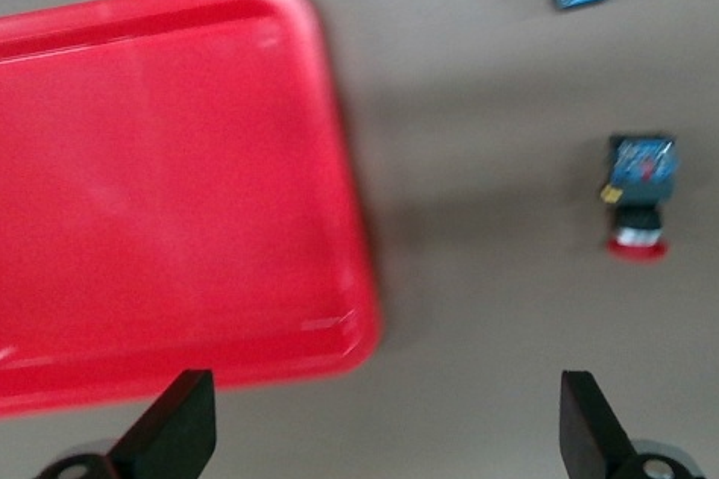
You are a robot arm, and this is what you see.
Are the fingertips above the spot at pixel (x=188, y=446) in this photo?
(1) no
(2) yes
2

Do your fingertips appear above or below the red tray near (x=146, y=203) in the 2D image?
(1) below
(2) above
1

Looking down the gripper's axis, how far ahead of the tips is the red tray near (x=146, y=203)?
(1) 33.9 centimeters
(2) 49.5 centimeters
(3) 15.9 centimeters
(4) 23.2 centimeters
4

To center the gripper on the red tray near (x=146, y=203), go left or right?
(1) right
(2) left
2

